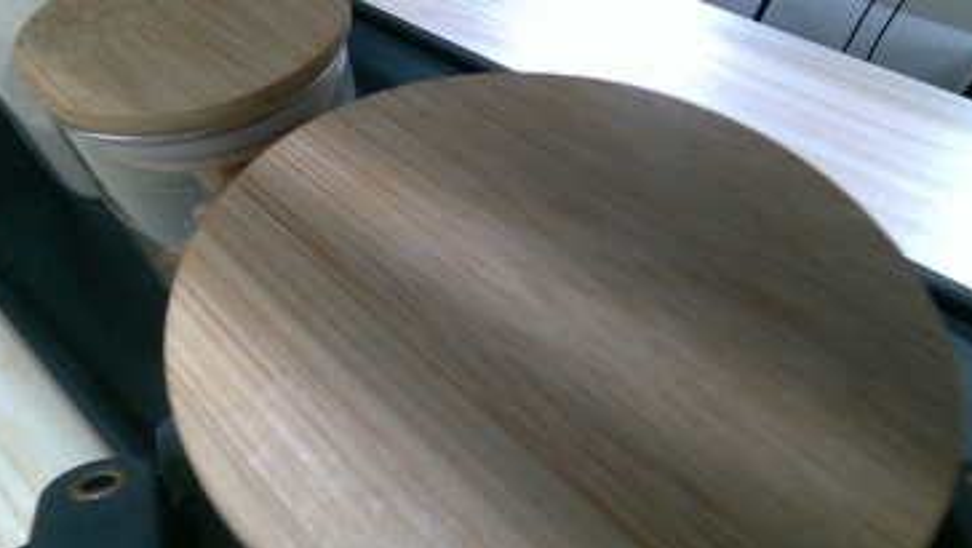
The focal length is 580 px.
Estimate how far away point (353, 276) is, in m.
0.073
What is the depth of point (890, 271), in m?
0.071
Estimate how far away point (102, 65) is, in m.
0.111
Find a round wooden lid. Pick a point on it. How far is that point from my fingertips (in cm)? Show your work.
Where the fingertips would meet: at (496, 354), depth ≈ 11.2 cm
Round wooden lid: at (137, 68), depth ≈ 11.0 cm
Ahead = object depth - fingertip depth = 11.0 - 11.2 = -0.2 cm
Right of the fingertips ≈ -6.9 cm
Down from the fingertips ≈ -5.5 cm
Distance = √(ahead² + right² + down²) = √((-0.2)² + (-6.9)² + (-5.5)²) = 8.8 cm
